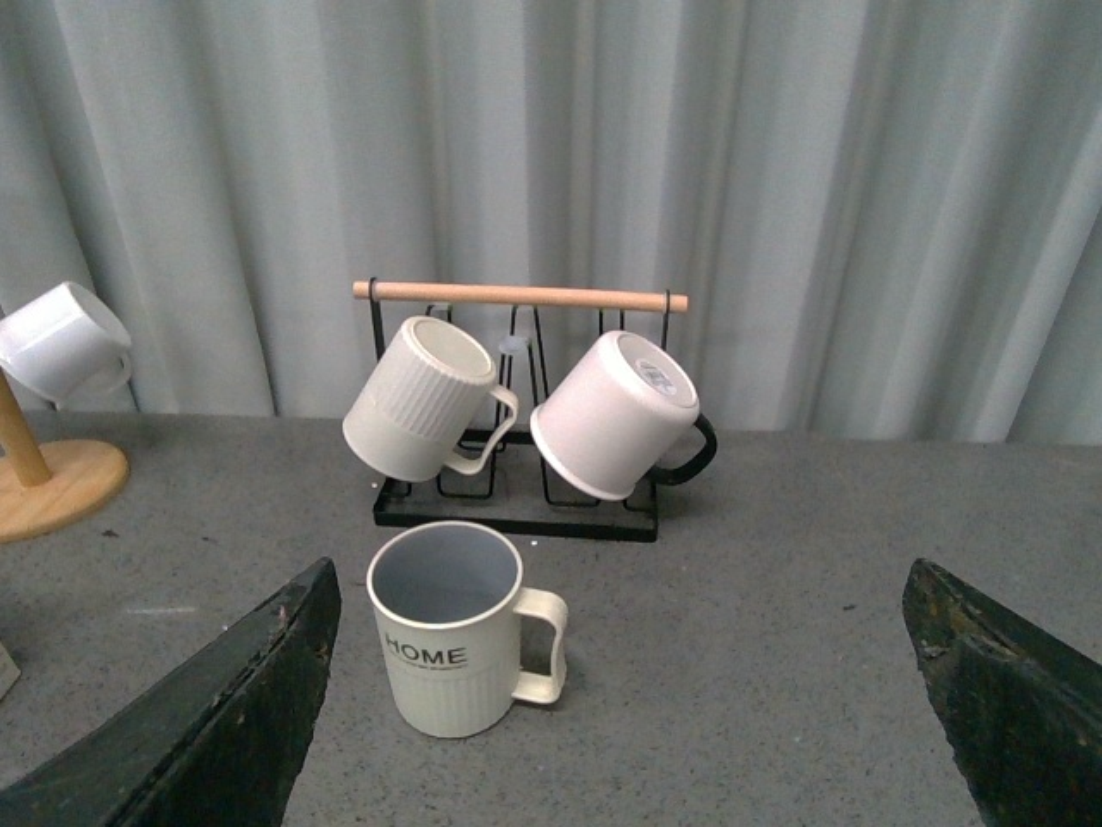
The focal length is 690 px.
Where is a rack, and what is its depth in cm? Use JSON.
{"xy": [519, 500], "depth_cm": 57.9}
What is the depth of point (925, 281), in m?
0.611
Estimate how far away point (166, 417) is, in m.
0.697
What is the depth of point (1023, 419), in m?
0.692
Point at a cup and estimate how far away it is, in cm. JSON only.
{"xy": [451, 655], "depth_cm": 34.7}
